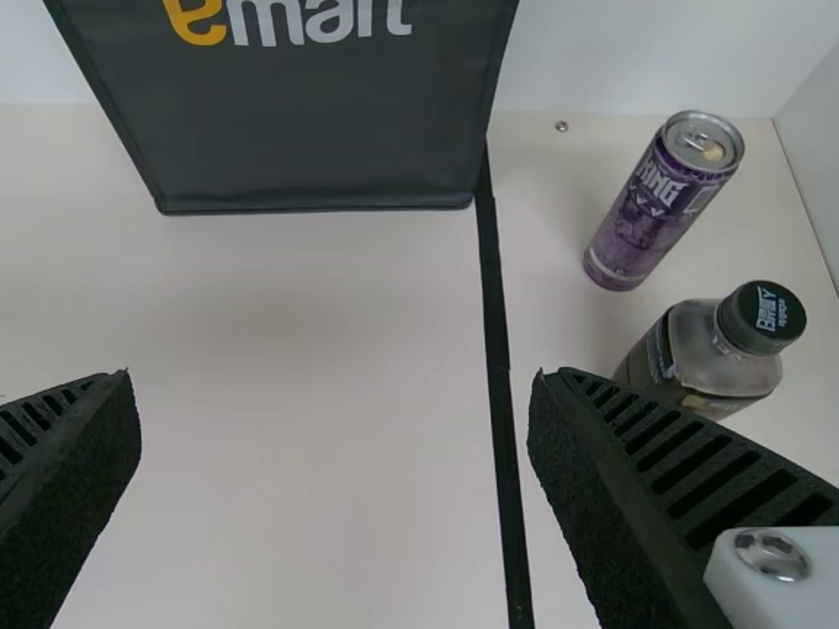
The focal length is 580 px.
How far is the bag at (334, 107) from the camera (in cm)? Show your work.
Physical size ≈ 28.6 cm
Edge pixels: (104, 107), (490, 107)
Size in the image = 490 − 104 = 386 px
Depth = focal length × physical size ÷ size in the image = 580 × 28.6 ÷ 386 = 43.0 cm
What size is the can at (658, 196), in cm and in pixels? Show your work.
Physical size ≈ 15.7 cm
Edge pixels: (591, 278), (723, 119)
Size in the image = √((723 − 591)² + (278 − 119)²) = 207 px
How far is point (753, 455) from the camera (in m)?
0.080
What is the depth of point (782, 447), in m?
0.448
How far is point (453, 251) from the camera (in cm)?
51.8
